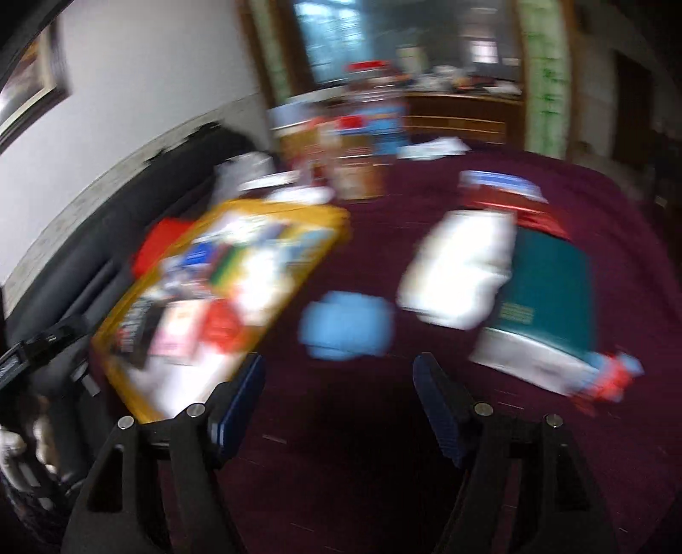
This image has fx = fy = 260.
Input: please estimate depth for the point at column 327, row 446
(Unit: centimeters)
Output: about 17.5 cm
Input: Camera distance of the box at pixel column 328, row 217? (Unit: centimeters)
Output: about 33.6 cm
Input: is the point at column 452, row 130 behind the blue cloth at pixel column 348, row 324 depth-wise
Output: yes
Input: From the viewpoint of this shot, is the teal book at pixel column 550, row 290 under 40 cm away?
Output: yes
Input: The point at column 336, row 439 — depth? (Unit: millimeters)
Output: about 178 mm
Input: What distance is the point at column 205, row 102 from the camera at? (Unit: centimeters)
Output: about 115.7 cm
